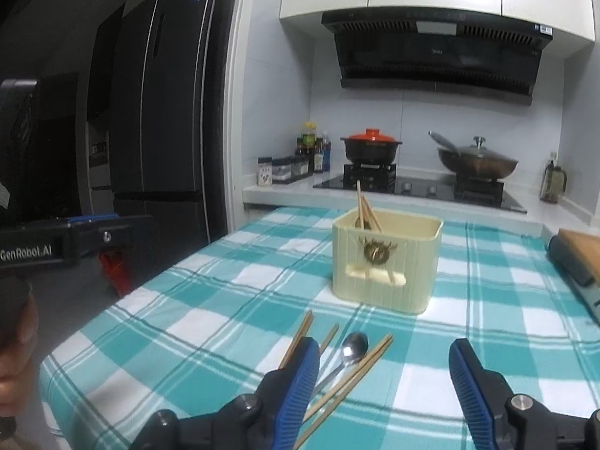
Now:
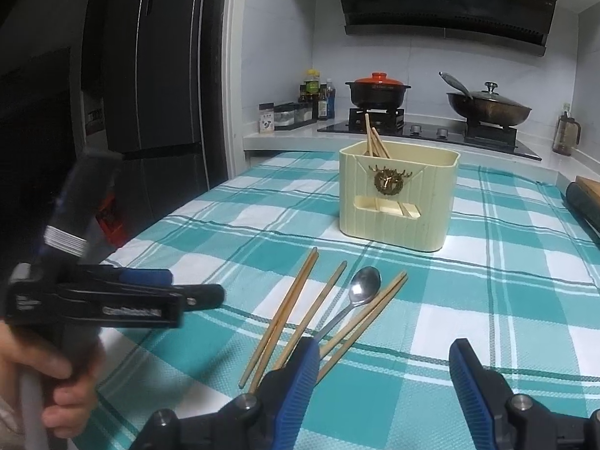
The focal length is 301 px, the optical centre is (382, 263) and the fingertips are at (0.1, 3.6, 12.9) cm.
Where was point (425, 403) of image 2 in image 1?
[405, 449]
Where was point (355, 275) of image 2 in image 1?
[345, 338]
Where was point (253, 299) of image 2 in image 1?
[255, 356]
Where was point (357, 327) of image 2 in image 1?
[347, 384]
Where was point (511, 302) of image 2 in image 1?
[487, 359]
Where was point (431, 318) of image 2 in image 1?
[413, 376]
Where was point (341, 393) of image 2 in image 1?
[332, 440]
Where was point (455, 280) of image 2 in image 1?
[435, 341]
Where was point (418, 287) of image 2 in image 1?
[402, 348]
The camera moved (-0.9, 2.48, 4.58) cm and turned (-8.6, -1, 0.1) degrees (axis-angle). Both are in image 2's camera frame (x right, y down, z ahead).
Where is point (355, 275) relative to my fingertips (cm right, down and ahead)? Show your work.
Match in image 1: (345, 338)
Lens distortion: too large to triangulate
Depth ≈ 33.4 cm
Right of the camera = (x - centre x) · depth / focal length = (355 - 382) · 33.4 / 301 = -3.0 cm
Down from the camera = (y - centre y) · depth / focal length = (275 - 263) · 33.4 / 301 = 1.3 cm
Offset = (right, down, depth) - fingertips = (-3.0, 1.3, 33.4) - (0.1, 3.6, 12.9) = (-3.1, -2.3, 20.5) cm
Between the fingers? no
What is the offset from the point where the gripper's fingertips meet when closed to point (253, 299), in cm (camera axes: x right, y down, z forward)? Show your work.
Match in image 1: (255, 356)
Lens distortion: too large to triangulate
Depth ≈ 31.2 cm
Right of the camera ≈ -14.5 cm
Down from the camera ≈ 4.0 cm
Offset = (right, down, depth) - fingertips = (-14.5, 4.0, 31.2) - (0.1, 3.6, 12.9) = (-14.6, 0.4, 18.3) cm
Between the fingers? no
